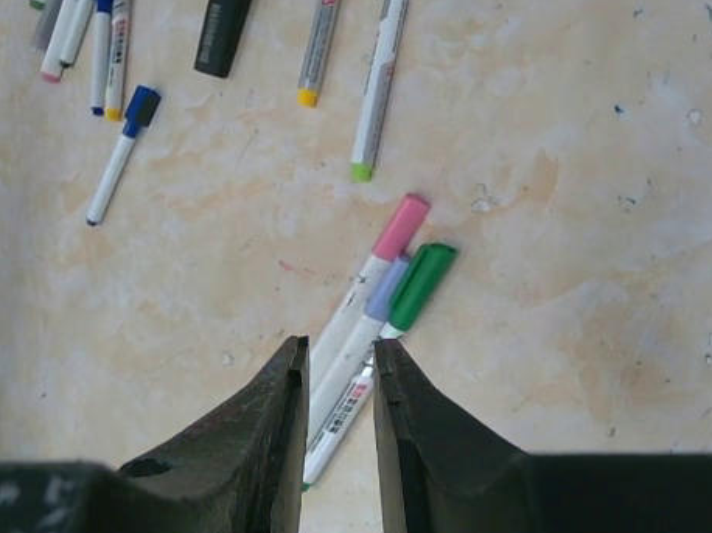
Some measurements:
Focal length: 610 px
Q1. From the camera, how far is pixel [139, 92]? No need to be exact. Don't use digits.
A1. Fifteen inches

Q2. How far is pixel [375, 491] from me, looking through this camera? No need to be exact. Don't use digits.
A2. Eleven inches

Q3. From pixel [411, 518], how far is pixel [73, 426]? No need to be exact. Don't use digits.
A3. Seventeen inches

Q4. What's the distance from my viewpoint to pixel [411, 518]? No need to be exact. Don't use digits.
A4. Three inches

Q5. Tell me how far it is between pixel [619, 252] and pixel [83, 417]. No need to be exact. Don't use digits.
A5. Fifteen inches

Q6. Distance of pixel [375, 491] relative to pixel [261, 264]? No need to be exact. Don't use digits.
A6. Five inches

